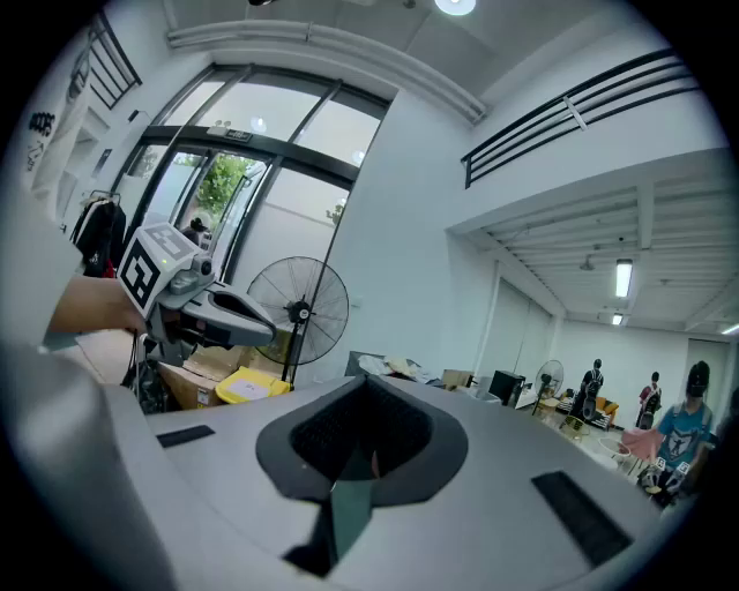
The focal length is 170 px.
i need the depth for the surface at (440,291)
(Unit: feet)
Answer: 6.6 ft.
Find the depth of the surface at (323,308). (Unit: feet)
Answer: 4.8 ft.
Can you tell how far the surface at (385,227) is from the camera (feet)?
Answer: 5.8 ft.
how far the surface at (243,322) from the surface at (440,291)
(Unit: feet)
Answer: 6.9 ft.
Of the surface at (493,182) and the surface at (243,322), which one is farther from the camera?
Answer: The surface at (493,182).
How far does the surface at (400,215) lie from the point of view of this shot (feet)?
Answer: 5.9 ft.
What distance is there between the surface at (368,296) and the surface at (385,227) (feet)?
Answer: 2.4 ft.
